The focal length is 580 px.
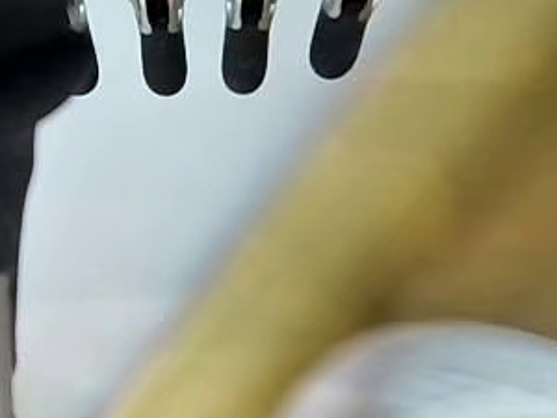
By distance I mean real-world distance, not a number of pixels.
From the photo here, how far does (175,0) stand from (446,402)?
0.417ft

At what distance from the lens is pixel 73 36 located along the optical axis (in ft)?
0.196

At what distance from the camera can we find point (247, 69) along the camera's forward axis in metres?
0.171

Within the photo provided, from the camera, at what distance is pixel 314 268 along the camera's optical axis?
0.229 meters

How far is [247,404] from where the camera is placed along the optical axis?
0.798 feet

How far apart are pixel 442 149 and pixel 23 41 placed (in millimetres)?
197

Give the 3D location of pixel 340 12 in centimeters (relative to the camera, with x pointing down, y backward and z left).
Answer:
(-4.9, -15.1, -1.5)

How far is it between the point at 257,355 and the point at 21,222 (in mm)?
182

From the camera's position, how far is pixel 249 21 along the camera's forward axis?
0.156 meters

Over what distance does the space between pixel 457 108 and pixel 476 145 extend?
0.62 inches

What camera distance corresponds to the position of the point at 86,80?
6.4 cm

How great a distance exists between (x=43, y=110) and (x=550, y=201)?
0.223 meters

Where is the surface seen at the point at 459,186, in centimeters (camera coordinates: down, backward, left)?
(-0.8, -23.6, -6.4)

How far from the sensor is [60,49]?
0.057 metres

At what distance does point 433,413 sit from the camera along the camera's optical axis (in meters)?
0.171

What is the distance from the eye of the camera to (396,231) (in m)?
0.234

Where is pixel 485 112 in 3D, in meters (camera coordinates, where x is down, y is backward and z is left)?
(-0.035, -0.233, -0.072)
